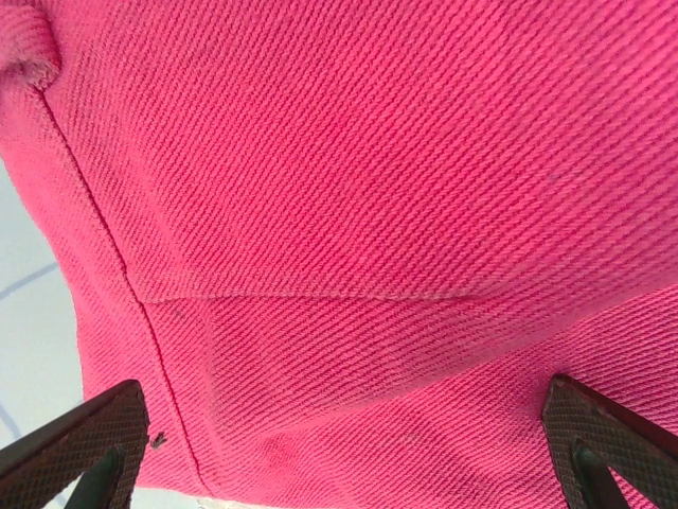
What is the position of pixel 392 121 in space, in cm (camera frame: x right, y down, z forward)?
(1.0, -2.5, 7.7)

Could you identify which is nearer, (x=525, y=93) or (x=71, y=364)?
(x=525, y=93)

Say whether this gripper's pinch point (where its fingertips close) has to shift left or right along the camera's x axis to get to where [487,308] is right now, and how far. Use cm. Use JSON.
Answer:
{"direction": "right", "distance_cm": 2.8}

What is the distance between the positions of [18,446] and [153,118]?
66mm

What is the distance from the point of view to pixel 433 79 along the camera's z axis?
2.83 inches

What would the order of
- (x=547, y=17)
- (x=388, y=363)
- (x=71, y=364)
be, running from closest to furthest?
(x=547, y=17) → (x=388, y=363) → (x=71, y=364)

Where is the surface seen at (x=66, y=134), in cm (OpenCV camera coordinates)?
(-6.5, -3.0, 9.8)

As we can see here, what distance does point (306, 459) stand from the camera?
119 millimetres

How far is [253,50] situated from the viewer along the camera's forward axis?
0.260 feet

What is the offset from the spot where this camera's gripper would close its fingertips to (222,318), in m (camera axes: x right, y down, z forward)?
(-0.030, -0.018, 0.009)

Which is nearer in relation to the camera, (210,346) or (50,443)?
(50,443)

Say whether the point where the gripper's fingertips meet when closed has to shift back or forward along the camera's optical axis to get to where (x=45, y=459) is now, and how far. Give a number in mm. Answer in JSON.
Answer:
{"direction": "back", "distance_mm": 31}

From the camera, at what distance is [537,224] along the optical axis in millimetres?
74

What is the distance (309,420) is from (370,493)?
1.36 inches

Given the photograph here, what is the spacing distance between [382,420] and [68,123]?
4.23 inches

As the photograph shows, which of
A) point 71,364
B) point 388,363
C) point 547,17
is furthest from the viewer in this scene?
point 71,364

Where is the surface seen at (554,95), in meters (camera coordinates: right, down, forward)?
(0.035, -0.027, 0.067)

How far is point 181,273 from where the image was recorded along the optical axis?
0.10 meters

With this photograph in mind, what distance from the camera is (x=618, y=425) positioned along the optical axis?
70mm

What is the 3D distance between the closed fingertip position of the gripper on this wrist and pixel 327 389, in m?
0.005

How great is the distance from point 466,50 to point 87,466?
9.9cm

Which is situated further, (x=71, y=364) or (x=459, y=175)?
(x=71, y=364)

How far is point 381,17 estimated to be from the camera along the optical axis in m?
0.07

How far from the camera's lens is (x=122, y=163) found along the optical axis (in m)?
0.10

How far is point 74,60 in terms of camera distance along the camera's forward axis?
0.09 metres

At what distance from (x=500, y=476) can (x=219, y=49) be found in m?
0.12
